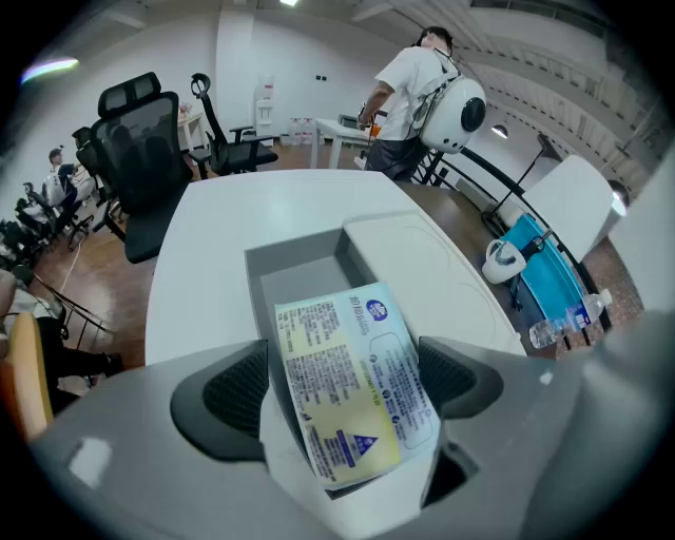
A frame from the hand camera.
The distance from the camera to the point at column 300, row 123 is 257.6 cm.
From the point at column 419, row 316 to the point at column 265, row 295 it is 18.4 cm.
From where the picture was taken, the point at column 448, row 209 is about 54.0 cm away.
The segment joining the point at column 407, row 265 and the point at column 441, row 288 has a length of 5.0 cm.
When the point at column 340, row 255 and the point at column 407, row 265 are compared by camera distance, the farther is the point at column 340, row 255.
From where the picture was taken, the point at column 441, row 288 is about 17.3 cm away.
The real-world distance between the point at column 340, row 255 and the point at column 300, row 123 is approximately 386.6 cm.
